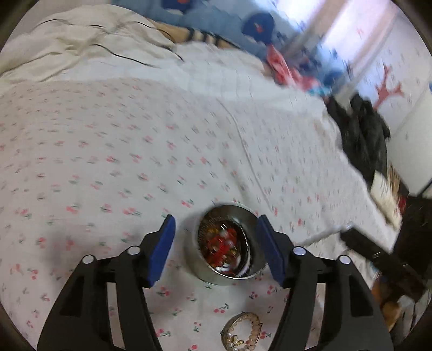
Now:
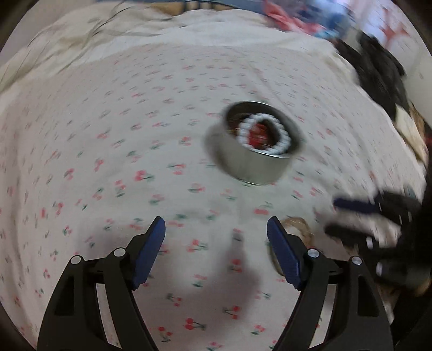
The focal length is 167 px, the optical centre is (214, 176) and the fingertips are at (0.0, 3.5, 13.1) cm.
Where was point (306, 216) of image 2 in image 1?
[258, 311]
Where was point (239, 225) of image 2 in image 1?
[198, 320]
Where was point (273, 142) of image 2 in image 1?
[239, 250]
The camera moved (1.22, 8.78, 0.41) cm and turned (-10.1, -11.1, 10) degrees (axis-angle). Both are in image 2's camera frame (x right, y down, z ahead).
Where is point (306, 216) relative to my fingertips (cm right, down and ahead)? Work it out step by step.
Same point in image 1: (258, 311)
Lens distortion: too large to triangulate
Estimated depth ~ 17.0 cm
Right of the camera ~ 10.7 cm
Down from the camera ~ 4.7 cm
From the fingertips = (right, down, depth) - fingertips = (10.7, 4.7, 17.0) - (0.0, 3.5, 13.1) = (10.7, 1.2, 3.9) cm
Between the fingers? no
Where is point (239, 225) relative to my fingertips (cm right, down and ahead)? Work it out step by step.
Same point in image 1: (198, 320)
Lens distortion: too large to triangulate
Estimated depth ~ 15.4 cm
Right of the camera ~ 2.4 cm
Down from the camera ~ 4.7 cm
From the fingertips = (right, down, depth) - fingertips = (2.4, 4.7, 15.4) - (0.0, 3.5, 13.1) = (2.4, 1.2, 2.3) cm
Between the fingers? no
